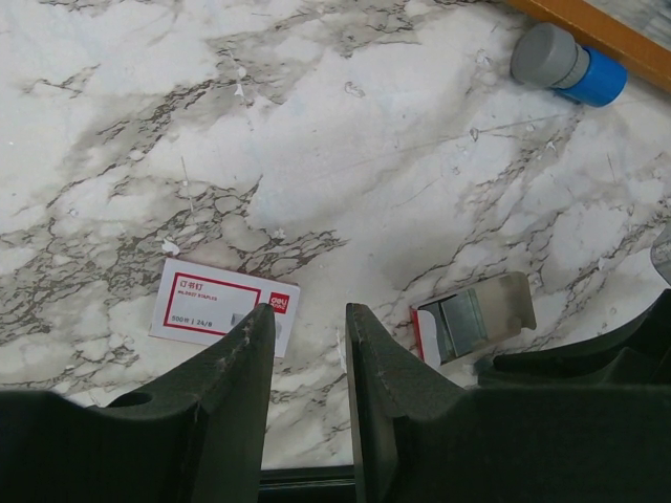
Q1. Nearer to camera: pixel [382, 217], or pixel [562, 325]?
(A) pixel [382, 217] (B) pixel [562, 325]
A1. (A) pixel [382, 217]

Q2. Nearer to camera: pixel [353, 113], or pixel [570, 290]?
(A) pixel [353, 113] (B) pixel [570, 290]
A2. (A) pixel [353, 113]

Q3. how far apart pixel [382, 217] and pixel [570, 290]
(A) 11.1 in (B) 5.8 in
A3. (B) 5.8 in

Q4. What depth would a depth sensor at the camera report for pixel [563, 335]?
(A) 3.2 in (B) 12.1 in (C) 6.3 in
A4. (B) 12.1 in

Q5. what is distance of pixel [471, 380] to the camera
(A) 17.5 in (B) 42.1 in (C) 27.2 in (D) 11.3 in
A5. (D) 11.3 in

